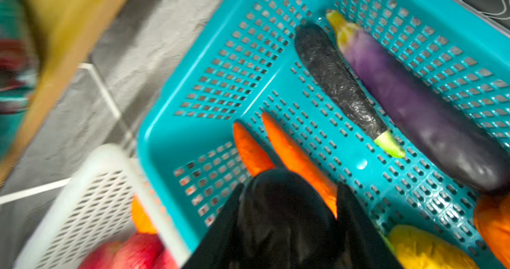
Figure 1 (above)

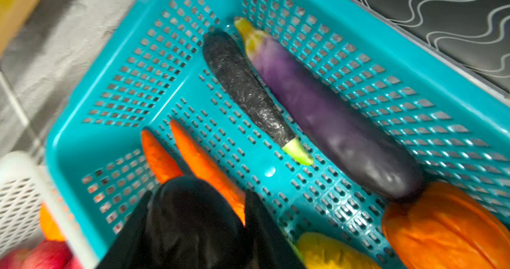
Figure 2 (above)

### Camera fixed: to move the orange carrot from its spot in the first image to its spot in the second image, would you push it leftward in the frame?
yes

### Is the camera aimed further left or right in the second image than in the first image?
right

